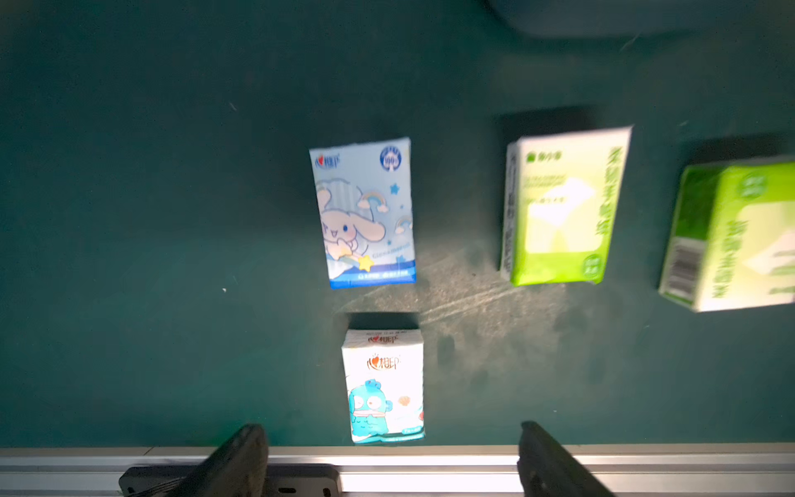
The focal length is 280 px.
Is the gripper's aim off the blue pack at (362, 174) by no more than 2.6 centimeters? no
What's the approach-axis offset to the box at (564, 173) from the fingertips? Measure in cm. Roughly 8.2 centimeters ahead of the tips.
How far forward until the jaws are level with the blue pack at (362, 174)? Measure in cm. Something like 8.8 centimeters.
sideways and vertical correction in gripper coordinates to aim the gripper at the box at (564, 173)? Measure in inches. Shift 3.4 inches right and 2.5 inches up.
